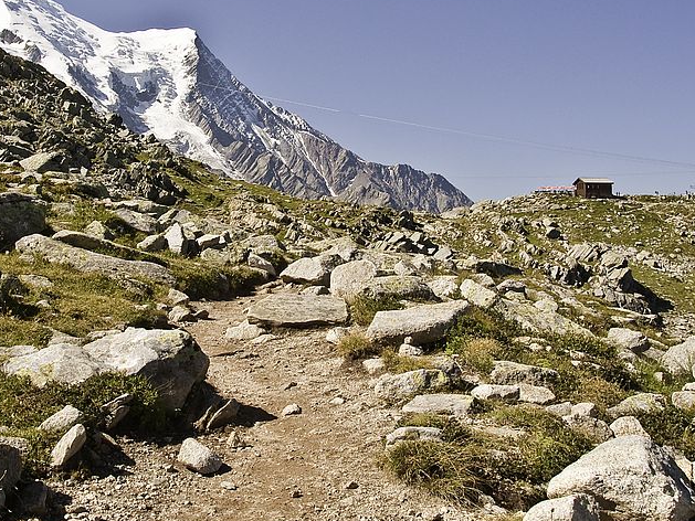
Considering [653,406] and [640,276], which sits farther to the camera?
[640,276]

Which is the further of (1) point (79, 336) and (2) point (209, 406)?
(1) point (79, 336)

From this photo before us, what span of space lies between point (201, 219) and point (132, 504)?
1390 inches

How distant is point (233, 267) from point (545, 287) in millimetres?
18641

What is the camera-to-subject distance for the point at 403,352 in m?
14.6

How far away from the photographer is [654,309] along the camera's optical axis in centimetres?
5597

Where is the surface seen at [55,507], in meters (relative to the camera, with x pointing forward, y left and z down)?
(7.64, 3.91, 3.31)

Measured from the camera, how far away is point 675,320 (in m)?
51.9

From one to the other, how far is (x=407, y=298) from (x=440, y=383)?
7.09 m

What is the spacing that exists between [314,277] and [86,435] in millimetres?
14989

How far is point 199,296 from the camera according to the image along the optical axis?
22.4 meters

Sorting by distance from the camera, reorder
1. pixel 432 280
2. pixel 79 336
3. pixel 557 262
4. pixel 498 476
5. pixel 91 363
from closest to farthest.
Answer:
1. pixel 498 476
2. pixel 91 363
3. pixel 79 336
4. pixel 432 280
5. pixel 557 262

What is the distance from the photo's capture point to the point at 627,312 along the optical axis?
3834 cm

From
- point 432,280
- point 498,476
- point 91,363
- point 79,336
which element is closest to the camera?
point 498,476

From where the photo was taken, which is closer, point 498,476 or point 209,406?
point 498,476

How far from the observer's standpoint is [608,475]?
7.95 metres

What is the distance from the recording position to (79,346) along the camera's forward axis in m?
12.4

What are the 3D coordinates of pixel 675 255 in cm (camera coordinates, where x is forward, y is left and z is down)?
(7962, -4316, -65)

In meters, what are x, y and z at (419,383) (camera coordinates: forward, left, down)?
(12.60, -1.51, 2.63)

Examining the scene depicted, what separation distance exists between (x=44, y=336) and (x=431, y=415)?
9288mm

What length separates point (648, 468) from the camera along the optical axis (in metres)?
7.90

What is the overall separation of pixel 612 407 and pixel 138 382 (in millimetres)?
9471

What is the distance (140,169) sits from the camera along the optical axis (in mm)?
63272
